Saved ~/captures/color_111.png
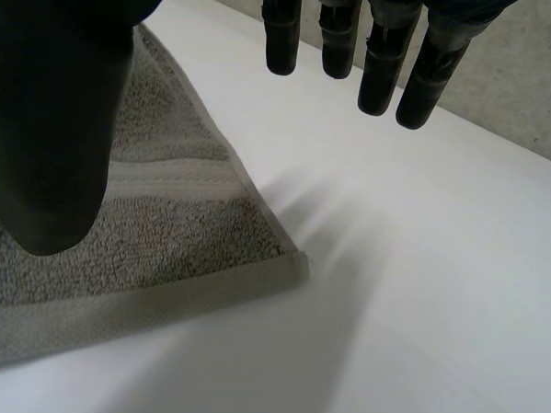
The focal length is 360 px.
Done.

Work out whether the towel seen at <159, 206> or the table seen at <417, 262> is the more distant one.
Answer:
table
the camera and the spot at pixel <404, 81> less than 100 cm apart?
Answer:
Yes
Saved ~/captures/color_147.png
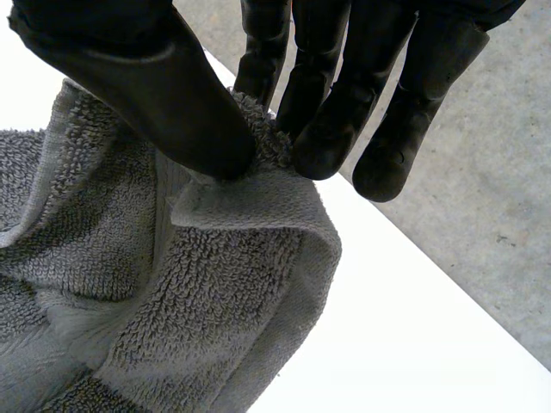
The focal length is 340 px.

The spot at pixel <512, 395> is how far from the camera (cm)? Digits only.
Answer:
40.8
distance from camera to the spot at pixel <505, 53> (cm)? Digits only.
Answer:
49.6
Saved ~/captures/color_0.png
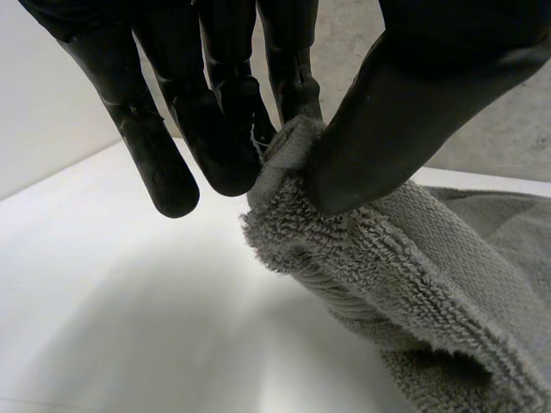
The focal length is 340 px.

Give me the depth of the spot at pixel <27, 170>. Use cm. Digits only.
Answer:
39.2
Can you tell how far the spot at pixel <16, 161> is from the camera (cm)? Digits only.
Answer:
37.4
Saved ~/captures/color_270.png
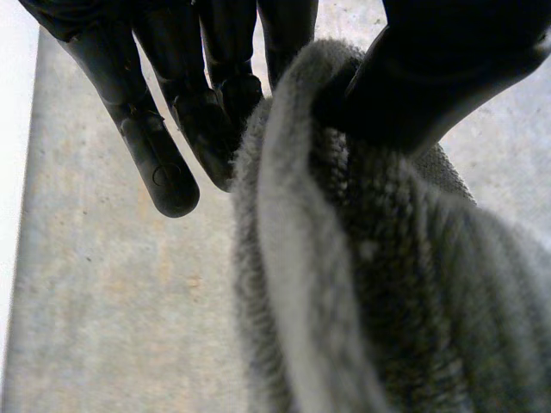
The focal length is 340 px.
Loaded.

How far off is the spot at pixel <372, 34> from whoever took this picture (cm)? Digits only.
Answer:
88.0
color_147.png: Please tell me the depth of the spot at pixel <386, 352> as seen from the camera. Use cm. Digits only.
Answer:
31.6
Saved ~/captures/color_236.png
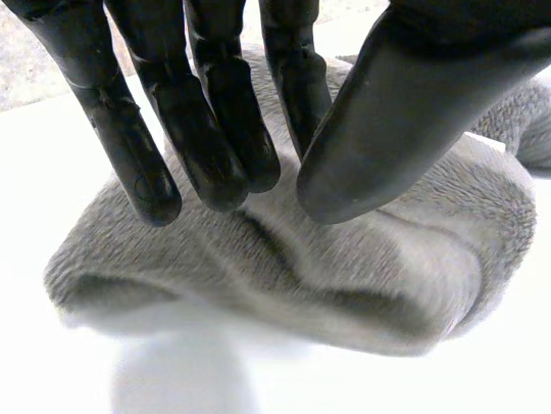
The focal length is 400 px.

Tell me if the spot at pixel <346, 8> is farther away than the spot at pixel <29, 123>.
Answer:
Yes
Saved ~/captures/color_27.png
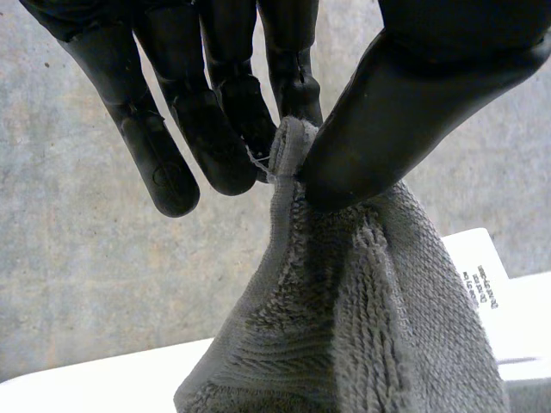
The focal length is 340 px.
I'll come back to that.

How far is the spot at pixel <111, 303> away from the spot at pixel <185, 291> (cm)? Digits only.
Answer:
11.5
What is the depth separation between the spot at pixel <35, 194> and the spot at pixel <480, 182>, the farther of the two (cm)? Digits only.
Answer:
23.9
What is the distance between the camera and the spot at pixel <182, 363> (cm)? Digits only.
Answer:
49.8
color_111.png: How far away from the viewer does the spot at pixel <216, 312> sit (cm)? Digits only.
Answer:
16.5
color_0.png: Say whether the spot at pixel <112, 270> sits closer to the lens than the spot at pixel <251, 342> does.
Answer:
No
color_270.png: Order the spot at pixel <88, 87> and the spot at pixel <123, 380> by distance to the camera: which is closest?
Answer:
spot at pixel <123, 380>
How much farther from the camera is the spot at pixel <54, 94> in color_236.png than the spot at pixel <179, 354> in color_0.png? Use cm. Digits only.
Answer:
48.0
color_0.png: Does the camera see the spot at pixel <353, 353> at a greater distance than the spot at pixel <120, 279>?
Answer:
No
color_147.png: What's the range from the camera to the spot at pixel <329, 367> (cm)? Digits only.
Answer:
25.8
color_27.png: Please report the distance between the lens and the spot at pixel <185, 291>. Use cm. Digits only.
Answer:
57.3
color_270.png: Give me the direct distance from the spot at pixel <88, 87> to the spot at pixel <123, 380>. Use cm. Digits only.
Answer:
59.9
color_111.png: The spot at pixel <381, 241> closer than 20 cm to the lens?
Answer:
No
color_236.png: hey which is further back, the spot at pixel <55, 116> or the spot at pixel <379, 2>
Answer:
spot at pixel <379, 2>
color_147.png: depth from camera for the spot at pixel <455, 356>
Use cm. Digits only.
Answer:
39.0
